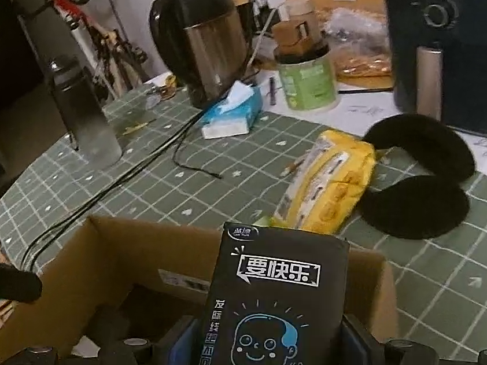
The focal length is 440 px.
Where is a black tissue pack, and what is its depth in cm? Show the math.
Location: (275, 317)
Endpoints: (205, 304), (340, 329)
Apparent span = sqrt((340 - 205)^2 + (329 - 304)^2) = 137 px
True span ≈ 4.2 cm
Distance = focal length * true span / apparent span = 440 * 4.2 / 137 = 13.5 cm
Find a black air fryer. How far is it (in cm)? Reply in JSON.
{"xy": [465, 39], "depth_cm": 48.8}
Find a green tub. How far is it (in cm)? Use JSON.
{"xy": [309, 79], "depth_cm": 70.3}
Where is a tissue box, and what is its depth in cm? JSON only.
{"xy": [233, 113], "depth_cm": 74.4}
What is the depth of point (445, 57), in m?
0.520
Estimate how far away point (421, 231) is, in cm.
46.4
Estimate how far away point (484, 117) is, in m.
0.549
